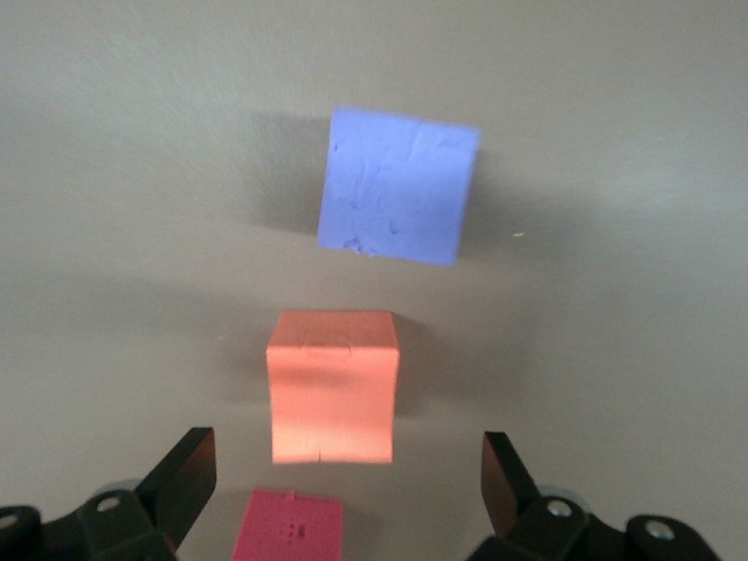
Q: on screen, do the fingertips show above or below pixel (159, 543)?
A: above
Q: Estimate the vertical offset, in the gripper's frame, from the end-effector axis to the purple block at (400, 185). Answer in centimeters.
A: up: 10.2 centimeters
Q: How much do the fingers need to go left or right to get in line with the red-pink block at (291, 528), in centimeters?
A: left: 4.1 centimeters
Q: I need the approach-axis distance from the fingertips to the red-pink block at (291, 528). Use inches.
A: about 3.8 inches
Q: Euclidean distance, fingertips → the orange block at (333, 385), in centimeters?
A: about 5.6 centimeters
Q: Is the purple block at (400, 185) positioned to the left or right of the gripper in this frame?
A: right
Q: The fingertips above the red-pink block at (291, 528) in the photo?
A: yes
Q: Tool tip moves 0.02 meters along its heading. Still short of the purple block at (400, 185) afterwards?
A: yes
